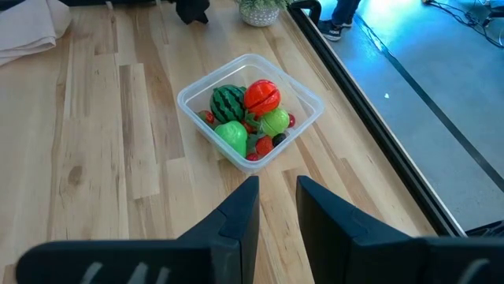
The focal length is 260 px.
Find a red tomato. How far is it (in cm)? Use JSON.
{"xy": [261, 99], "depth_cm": 37.5}
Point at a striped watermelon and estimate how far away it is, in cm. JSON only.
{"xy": [226, 101], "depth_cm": 39.3}
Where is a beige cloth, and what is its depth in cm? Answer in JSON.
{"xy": [35, 20], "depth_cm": 46.6}
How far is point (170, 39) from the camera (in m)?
0.554
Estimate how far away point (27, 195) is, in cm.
34.0
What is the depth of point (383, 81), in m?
2.019
